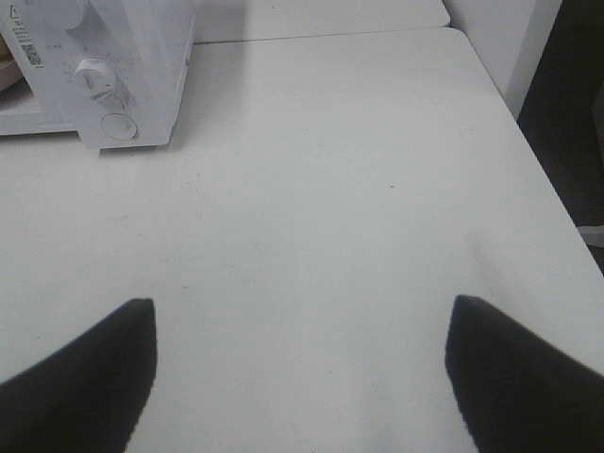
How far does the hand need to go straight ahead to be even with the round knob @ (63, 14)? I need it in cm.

33.1

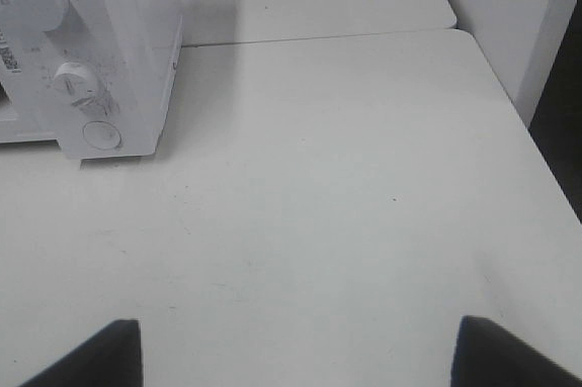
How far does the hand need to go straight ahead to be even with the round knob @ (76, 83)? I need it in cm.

35.9

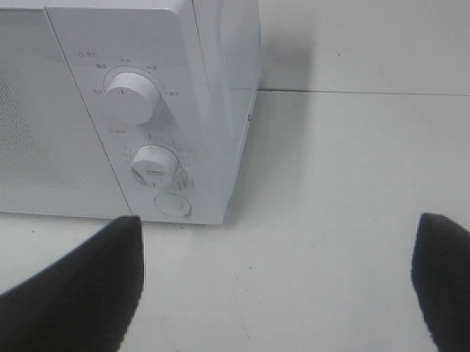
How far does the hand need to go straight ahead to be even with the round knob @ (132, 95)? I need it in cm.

21.0

